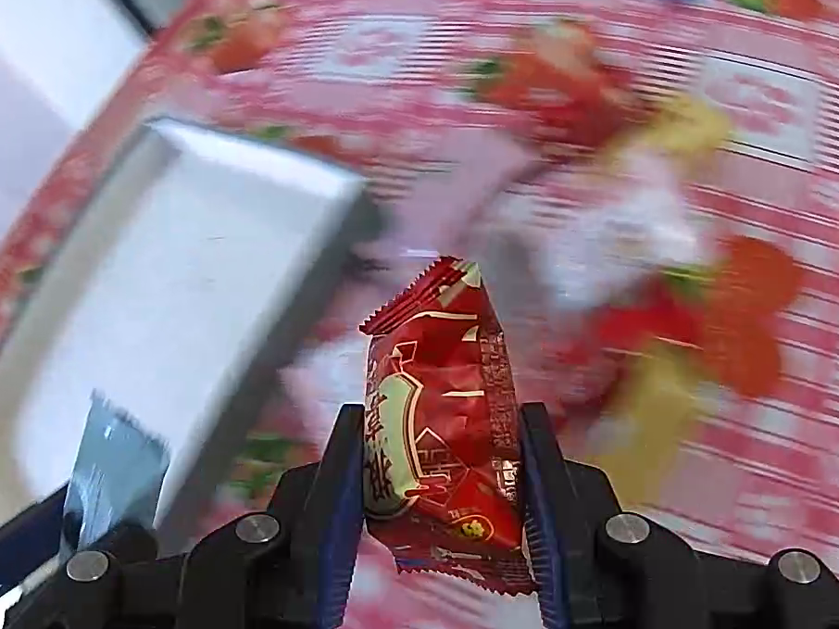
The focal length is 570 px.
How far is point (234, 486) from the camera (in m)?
0.24
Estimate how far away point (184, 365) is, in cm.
28.3
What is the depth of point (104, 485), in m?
0.14
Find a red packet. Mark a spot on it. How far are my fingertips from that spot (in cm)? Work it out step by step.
Where the fingertips would meet: pixel (447, 431), depth ≈ 12.9 cm
Red packet: pixel (439, 478), depth ≈ 10.0 cm
Forward = object depth − fingertip depth = 10.0 − 12.9 = -2.9 cm
Right of the fingertips ≈ -0.2 cm
Down from the fingertips ≈ 0.1 cm
Straight-line distance = √(forward² + right² + down²) = √((-2.9)² + (-0.2)² + 0.1²) = 2.9 cm
